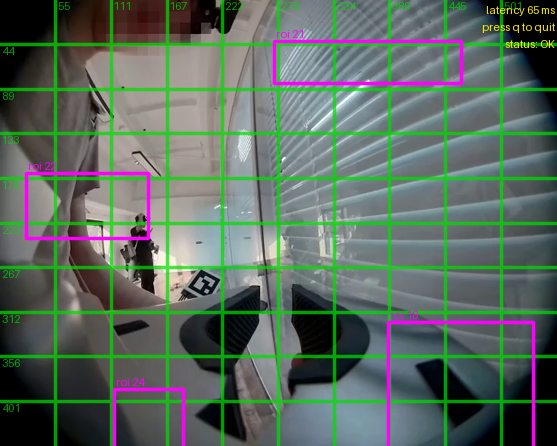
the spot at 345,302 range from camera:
0.134 m
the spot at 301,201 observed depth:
0.207 m
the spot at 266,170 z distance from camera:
0.314 m
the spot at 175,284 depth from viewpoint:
3.000 m
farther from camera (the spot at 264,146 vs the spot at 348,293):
The spot at 264,146
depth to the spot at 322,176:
0.161 m
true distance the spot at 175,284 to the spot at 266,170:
4.379 m
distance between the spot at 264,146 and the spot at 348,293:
0.357 m
